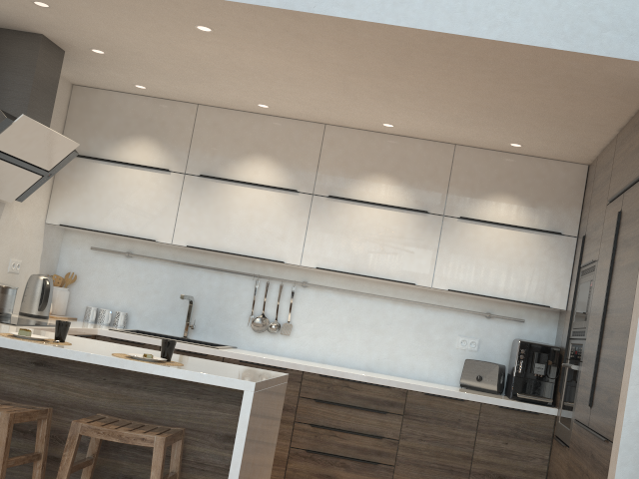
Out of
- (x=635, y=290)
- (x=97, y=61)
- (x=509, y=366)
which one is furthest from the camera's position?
(x=509, y=366)

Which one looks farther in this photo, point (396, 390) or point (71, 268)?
point (71, 268)

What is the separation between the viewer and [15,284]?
575 centimetres

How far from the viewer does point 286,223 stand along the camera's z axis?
579 cm

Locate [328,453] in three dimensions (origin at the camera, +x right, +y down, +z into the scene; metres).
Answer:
(0.06, 1.29, 5.33)

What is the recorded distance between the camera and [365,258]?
5694 millimetres

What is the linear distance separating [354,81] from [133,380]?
1912 millimetres

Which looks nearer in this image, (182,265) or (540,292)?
(540,292)

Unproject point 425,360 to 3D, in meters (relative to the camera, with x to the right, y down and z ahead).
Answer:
(0.71, 0.81, 5.89)

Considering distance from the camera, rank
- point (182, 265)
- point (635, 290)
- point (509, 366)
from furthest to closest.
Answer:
point (182, 265), point (509, 366), point (635, 290)

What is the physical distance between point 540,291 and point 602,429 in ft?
6.01

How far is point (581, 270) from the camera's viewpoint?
16.9 ft

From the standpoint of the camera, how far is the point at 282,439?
5.38 meters

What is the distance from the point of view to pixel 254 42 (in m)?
4.32

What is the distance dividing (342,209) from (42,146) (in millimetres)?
1845

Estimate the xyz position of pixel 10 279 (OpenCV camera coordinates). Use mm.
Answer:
(-1914, 254, 5672)

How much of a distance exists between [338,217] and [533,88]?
1.89 meters

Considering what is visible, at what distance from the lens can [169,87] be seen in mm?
5631

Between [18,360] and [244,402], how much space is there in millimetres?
1086

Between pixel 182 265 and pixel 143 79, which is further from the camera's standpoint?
pixel 182 265

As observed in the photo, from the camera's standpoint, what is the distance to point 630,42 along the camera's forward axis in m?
3.55

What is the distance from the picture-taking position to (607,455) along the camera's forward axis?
3.58 metres

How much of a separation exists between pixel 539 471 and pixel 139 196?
10.1 feet
